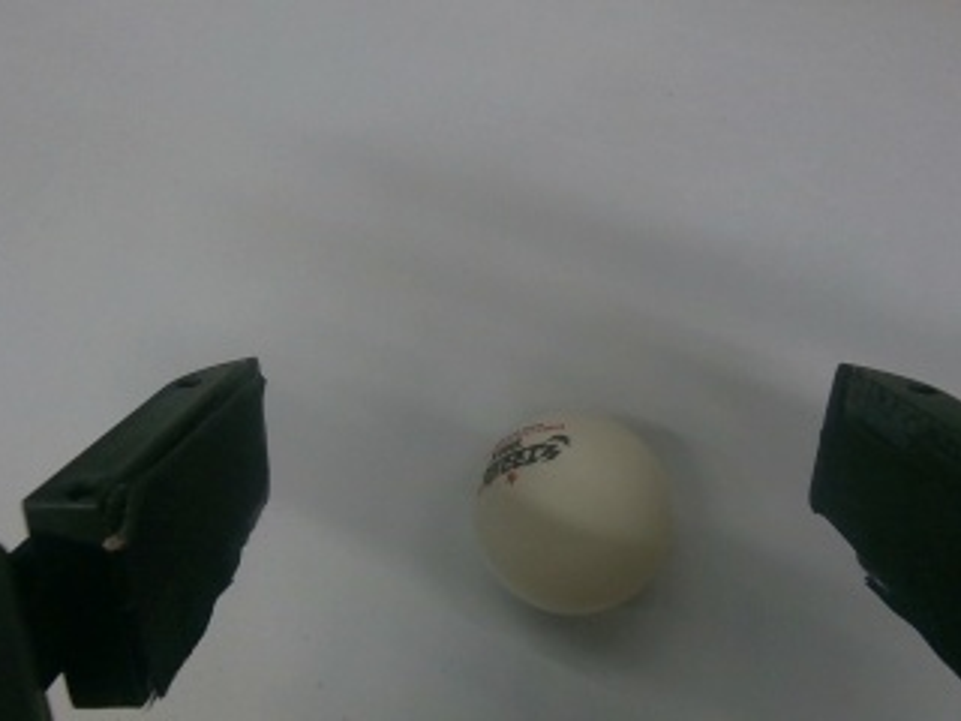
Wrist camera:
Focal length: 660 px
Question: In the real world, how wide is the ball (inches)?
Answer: 1.5

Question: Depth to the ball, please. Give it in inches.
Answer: 4.7

